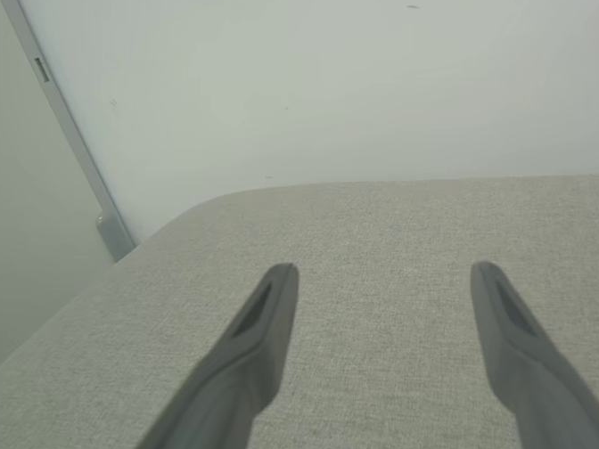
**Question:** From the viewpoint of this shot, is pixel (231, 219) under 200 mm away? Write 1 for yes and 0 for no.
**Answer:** 0

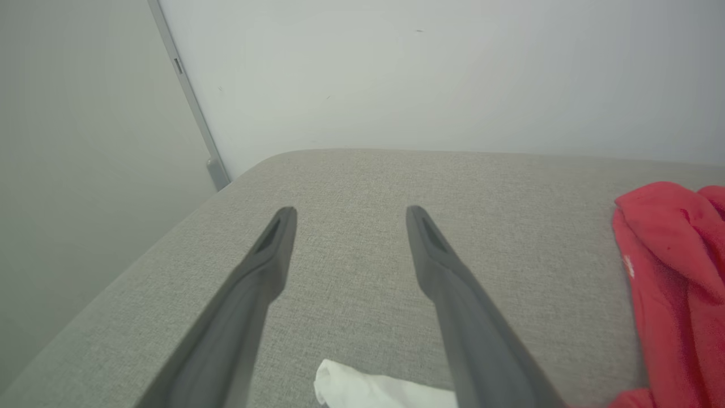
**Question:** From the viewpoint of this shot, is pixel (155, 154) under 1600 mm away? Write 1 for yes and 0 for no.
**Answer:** 1

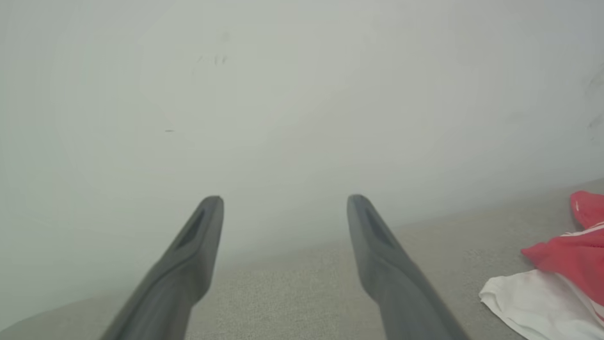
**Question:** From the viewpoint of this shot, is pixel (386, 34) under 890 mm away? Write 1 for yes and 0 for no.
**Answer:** 1

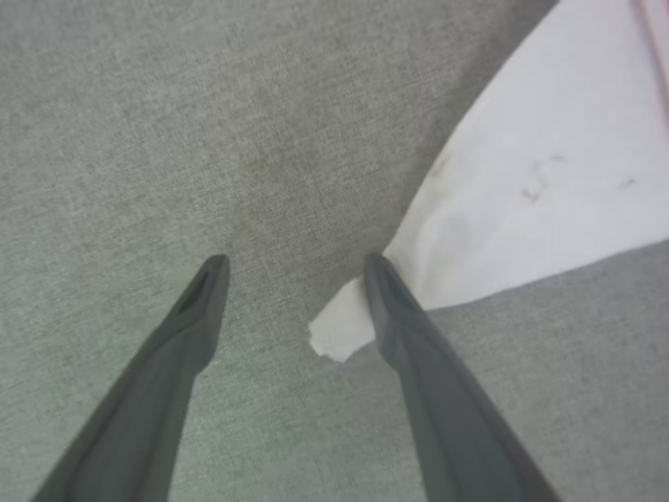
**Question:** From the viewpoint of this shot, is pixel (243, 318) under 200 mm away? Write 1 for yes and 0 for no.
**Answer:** 1

